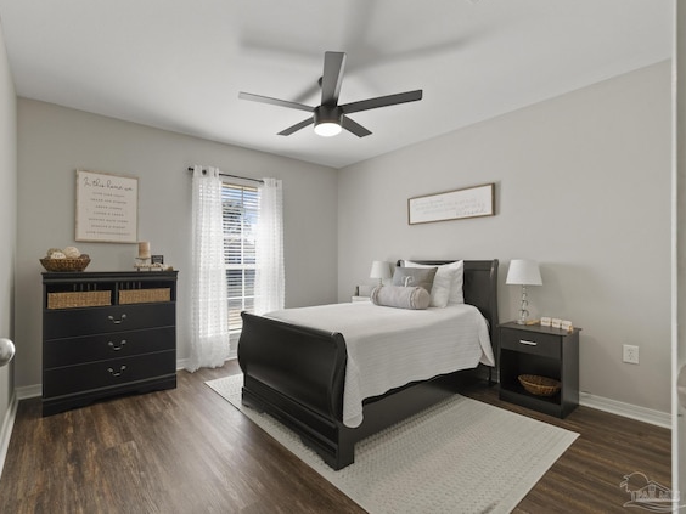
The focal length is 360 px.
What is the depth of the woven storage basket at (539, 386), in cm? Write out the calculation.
Edge pixels: (517, 379), (560, 386)
Physical span ≈ 35.2 cm
Apparent span = sqrt((560 - 517)^2 + (386 - 379)^2) = 44 px
Depth = focal length * physical span / apparent span = 360 * 35.2 / 44 = 288.0 cm
